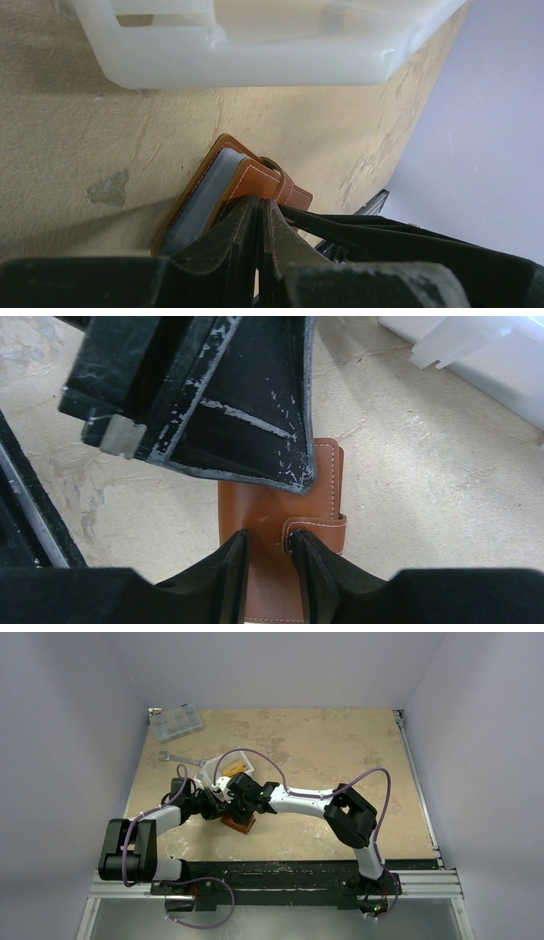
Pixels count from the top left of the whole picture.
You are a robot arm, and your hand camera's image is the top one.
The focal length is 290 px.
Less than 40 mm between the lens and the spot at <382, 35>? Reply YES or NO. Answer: NO.
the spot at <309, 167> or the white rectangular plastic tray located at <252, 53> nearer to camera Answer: The white rectangular plastic tray located at <252, 53>.
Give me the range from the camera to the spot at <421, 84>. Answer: 563 mm.
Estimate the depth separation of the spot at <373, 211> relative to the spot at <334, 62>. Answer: 705 mm.
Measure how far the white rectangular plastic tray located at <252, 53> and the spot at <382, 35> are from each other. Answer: 32 mm.
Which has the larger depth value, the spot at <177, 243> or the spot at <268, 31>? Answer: The spot at <177, 243>.
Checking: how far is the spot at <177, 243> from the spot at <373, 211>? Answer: 712 mm.
